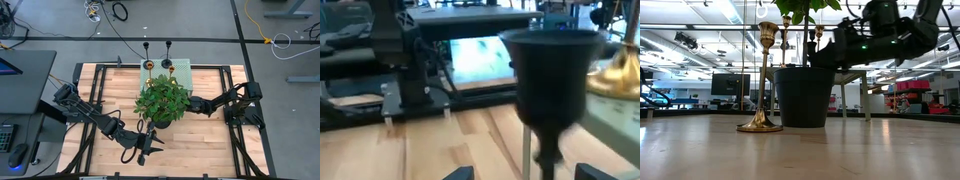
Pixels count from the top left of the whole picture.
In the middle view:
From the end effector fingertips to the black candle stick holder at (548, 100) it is 4 centimetres.
